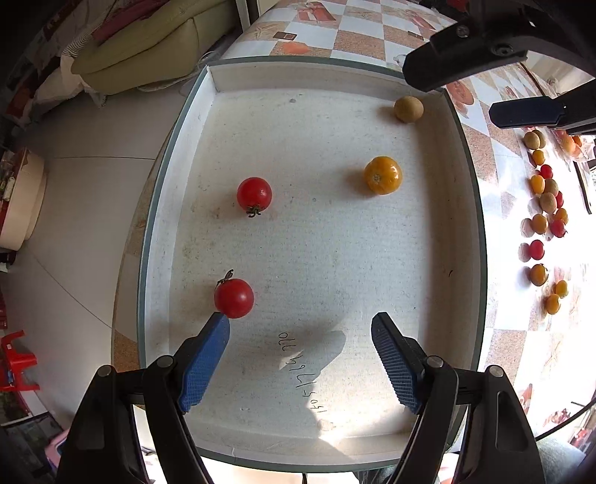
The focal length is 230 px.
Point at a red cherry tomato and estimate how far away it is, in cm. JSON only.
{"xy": [255, 194], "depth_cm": 12.6}
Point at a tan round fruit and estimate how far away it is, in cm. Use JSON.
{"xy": [408, 110], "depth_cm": 14.2}
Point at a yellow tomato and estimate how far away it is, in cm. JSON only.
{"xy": [383, 177], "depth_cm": 12.6}
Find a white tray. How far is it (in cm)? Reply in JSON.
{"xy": [334, 254], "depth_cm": 13.9}
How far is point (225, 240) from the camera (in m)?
0.142
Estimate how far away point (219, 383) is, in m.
0.128
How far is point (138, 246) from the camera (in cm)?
14.5
